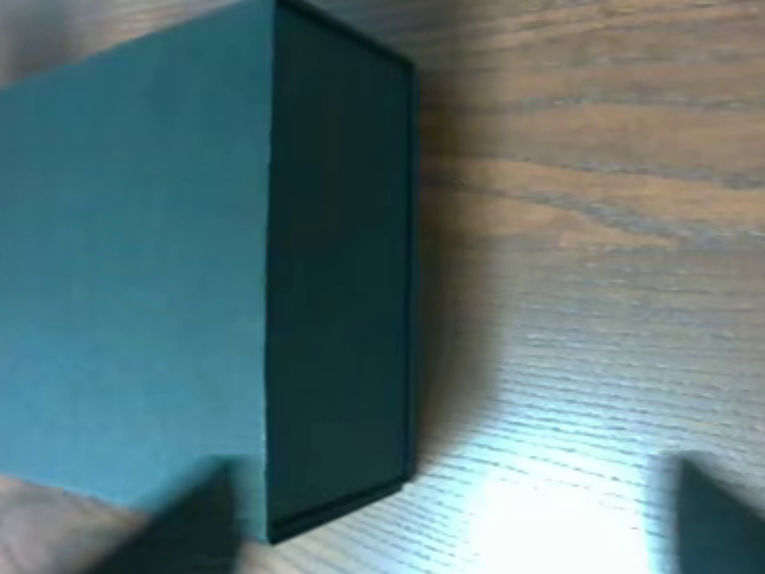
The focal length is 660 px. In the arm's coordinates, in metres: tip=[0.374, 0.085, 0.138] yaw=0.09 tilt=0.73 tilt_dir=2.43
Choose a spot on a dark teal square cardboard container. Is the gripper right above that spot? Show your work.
Dark teal square cardboard container: pixel (189, 329)
Going straight down, the gripper lands at: (685, 396)
Offset right in the picture ≈ -0.146 m
Offset up in the picture ≈ 0.021 m
Picture right, in the arm's axes = (cos(yaw), sin(yaw)) = (cos(0.09), sin(0.09)) = (0.996, 0.090)
Picture up, in the arm's axes = (-sin(yaw), cos(yaw)) = (-0.090, 0.996)
Move = offset right × picture right + offset up × picture up = -0.146 × (0.996, 0.090) + 0.021 × (-0.090, 0.996) = (-0.147, 0.008) m
New position = tip + move = (0.374, 0.085) + (-0.147, 0.008) = (0.227, 0.093) m
Distance to move = √((-0.147)² + 0.008²) = 0.147 m
Lined up (within 0.02 m)? 0.147 ≥ 0.02, so no
